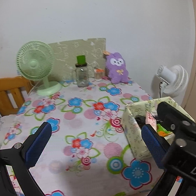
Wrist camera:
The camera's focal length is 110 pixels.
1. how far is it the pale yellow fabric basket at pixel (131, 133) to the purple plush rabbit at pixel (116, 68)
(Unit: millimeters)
Roughly 468 mm in a straight line.
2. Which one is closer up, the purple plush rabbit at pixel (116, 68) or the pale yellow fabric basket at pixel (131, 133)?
the pale yellow fabric basket
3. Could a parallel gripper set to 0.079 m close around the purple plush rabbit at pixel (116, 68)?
No.
